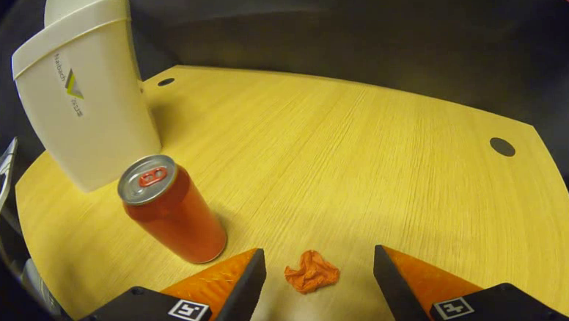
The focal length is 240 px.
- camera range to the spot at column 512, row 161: 0.26 metres.
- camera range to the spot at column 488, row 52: 0.27 metres.
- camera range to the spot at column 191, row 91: 0.53 metres.
